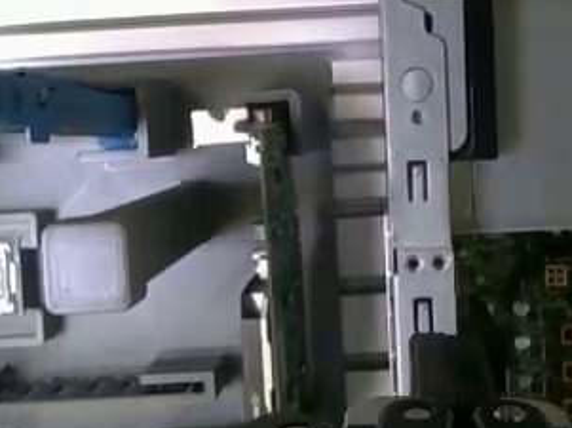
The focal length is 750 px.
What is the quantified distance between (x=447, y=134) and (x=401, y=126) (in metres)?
0.013

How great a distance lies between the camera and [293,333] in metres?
0.342

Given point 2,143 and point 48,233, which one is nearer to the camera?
point 48,233

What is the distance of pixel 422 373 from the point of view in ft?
0.469

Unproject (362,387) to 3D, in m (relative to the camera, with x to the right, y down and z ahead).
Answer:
(0.039, 0.087, 0.389)

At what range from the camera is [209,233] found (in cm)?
38.1

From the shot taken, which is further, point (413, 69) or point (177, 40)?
point (177, 40)

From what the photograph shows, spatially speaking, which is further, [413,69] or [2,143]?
[2,143]

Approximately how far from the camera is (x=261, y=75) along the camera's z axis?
1.219 ft

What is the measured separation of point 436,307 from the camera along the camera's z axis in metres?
0.207

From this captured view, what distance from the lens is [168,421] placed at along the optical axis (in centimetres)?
39.6

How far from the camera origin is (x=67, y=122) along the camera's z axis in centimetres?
27.9

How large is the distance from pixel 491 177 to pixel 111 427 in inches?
10.28

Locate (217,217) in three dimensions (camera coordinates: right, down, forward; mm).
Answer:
(-33, 1, 380)

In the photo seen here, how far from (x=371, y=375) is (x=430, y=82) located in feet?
0.722

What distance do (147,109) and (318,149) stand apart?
84mm

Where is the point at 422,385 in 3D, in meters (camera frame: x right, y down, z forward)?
(0.025, 0.031, 0.137)

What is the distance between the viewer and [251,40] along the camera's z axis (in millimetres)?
373

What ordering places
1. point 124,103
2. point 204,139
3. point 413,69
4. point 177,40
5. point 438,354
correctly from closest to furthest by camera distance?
point 438,354, point 413,69, point 124,103, point 204,139, point 177,40

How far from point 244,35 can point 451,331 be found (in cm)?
21.6

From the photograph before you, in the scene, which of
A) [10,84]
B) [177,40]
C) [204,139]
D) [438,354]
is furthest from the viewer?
[177,40]

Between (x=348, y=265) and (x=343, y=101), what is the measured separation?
0.082 m

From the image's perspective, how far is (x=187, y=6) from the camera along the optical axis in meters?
0.376
